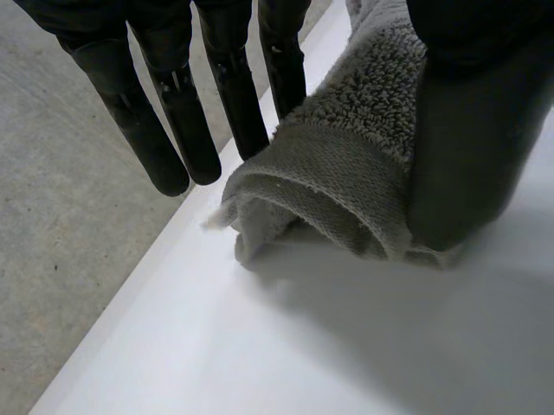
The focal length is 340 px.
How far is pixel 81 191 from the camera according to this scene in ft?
1.80

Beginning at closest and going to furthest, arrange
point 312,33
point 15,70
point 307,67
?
point 15,70 < point 307,67 < point 312,33

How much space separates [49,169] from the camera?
526 mm

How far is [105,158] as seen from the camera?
56.5 centimetres

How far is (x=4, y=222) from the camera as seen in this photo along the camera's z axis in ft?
1.64

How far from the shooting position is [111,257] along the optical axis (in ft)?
1.86

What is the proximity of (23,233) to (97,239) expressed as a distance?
10.0 cm

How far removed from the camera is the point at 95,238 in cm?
55.6

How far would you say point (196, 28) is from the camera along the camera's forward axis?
64.1 cm

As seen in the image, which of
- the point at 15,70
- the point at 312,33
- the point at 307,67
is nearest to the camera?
the point at 15,70

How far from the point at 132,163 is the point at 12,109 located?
182mm

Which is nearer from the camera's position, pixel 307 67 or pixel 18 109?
pixel 18 109

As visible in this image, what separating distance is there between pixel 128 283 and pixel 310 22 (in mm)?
673

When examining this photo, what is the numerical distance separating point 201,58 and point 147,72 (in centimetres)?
11.0

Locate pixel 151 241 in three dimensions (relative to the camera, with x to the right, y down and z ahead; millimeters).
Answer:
(-222, 55, 598)

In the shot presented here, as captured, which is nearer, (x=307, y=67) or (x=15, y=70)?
(x=15, y=70)

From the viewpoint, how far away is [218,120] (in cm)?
66.3

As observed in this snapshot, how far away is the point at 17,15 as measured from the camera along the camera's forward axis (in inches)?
20.04

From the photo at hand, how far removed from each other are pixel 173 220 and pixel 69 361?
261 mm

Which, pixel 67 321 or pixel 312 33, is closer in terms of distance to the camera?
pixel 67 321

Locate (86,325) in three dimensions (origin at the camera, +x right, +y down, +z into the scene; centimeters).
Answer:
(-31.0, 18.8, 54.7)

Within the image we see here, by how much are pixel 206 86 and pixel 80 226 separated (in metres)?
0.34

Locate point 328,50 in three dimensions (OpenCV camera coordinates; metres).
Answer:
(0.092, -0.290, 0.613)
